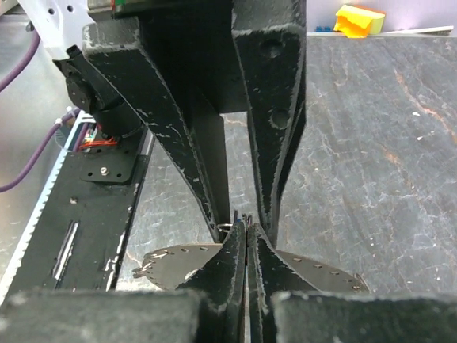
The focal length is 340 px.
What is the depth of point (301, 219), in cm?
41.9
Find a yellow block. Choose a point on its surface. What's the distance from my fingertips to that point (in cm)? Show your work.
Where the fingertips would meet: at (247, 229), depth ≈ 15.0 cm
Yellow block: at (358, 24), depth ≈ 61.1 cm
Forward = object depth − fingertip depth = 61.1 − 15.0 = 46.1 cm
Right of the fingertips ≈ 19.4 cm
Down from the fingertips ≈ -31.7 cm
Straight-line distance = √(forward² + right² + down²) = √(46.1² + 19.4² + (-31.7)²) = 59.2 cm
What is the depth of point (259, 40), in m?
0.10
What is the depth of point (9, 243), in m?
0.41
